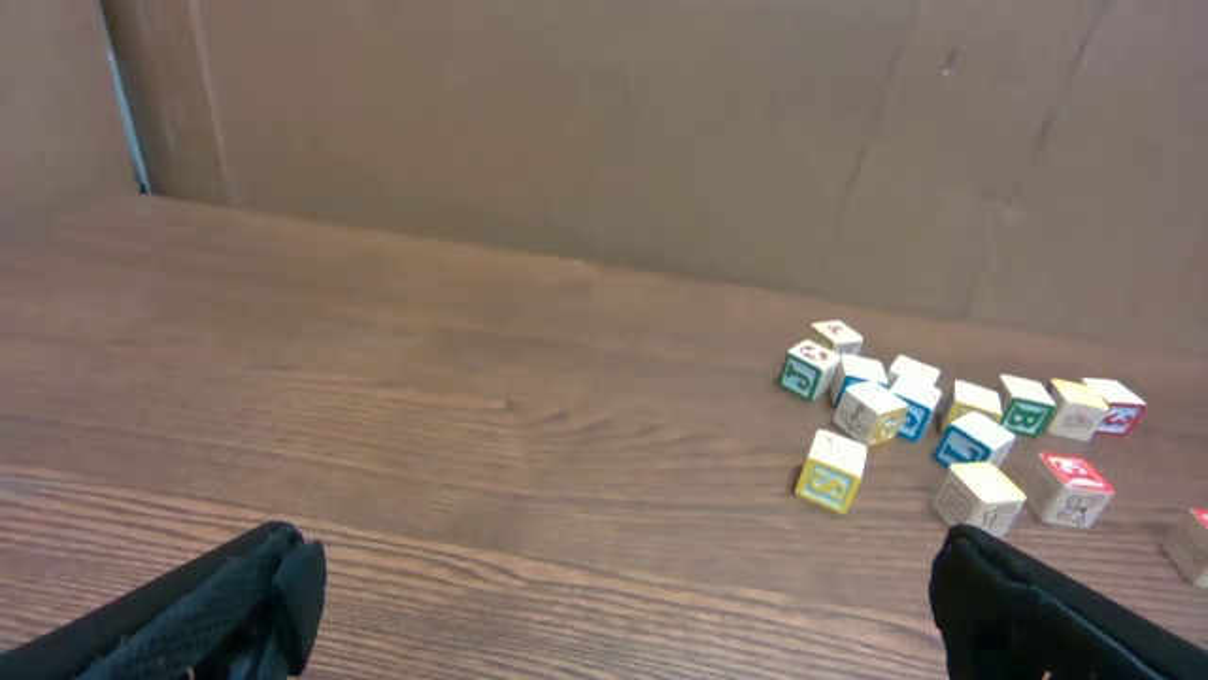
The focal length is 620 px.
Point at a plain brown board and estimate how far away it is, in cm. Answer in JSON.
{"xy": [65, 153], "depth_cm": 58.6}
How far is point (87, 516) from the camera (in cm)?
28.7
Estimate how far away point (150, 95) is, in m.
0.621
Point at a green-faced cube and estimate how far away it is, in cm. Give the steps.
Location: (806, 374)
Edges: (796, 392), (819, 346)
Size in the image = √((819 − 796)² + (392 − 346)²) = 51 px
True size ≈ 3.7 cm
Depth = focal length × true size / size in the image = 620 × 3.7 / 51 = 45.0 cm
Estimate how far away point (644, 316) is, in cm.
53.0
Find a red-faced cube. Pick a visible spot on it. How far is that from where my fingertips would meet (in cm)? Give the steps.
Where the fingertips would meet: pixel (599, 557), depth ≈ 9.5 cm
Red-faced cube: pixel (1067, 488), depth ≈ 34.9 cm
Forward = object depth − fingertip depth = 34.9 − 9.5 = 25.4 cm
Right of the fingertips ≈ 26.7 cm
Down from the fingertips ≈ 5.1 cm
Distance = √(forward² + right² + down²) = √(25.4² + 26.7² + 5.1²) = 37.2 cm
